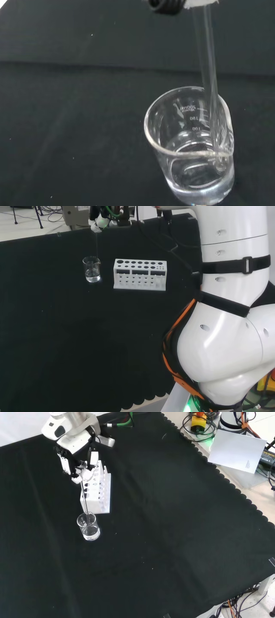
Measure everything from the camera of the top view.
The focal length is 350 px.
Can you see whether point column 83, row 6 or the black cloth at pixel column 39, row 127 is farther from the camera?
Point column 83, row 6

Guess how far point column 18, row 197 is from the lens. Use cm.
Approximately 38.3 cm

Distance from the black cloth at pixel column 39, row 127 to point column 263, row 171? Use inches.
Approximately 10.4 in

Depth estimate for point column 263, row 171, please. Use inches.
Approximately 13.2 in

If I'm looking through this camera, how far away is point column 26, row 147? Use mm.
Approximately 425 mm

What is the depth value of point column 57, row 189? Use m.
Approximately 0.378 m

